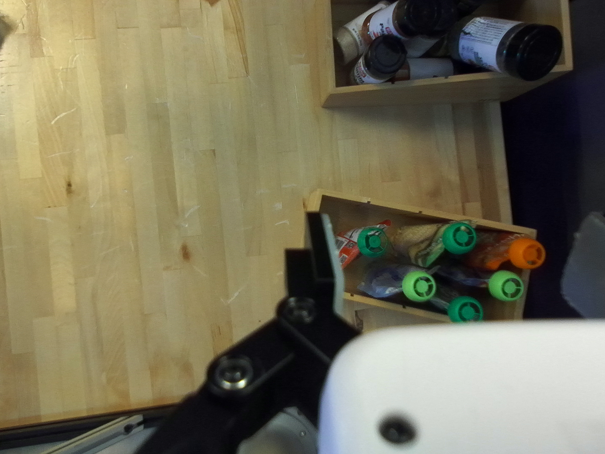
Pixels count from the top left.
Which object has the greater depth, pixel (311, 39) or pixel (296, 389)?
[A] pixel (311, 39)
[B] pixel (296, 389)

[A] pixel (311, 39)

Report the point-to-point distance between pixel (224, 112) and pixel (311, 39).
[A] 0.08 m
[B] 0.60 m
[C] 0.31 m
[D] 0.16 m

[D] 0.16 m

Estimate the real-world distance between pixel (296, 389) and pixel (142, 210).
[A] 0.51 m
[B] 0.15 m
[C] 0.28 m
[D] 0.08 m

[A] 0.51 m

